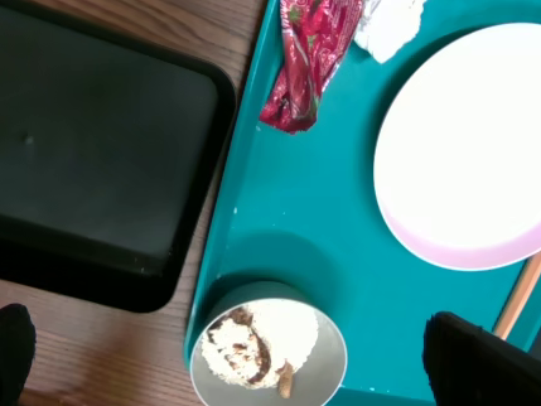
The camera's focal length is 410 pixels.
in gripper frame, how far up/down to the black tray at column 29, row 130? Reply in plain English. Move the gripper 0.024 metres down.
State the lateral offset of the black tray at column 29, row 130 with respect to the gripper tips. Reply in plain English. 0.146 metres left or so.
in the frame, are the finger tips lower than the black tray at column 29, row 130 Yes.
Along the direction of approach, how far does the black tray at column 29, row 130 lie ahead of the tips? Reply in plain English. The black tray at column 29, row 130: 0.211 metres.
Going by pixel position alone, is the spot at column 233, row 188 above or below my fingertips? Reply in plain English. The spot at column 233, row 188 appears above the fingertips in the frame.
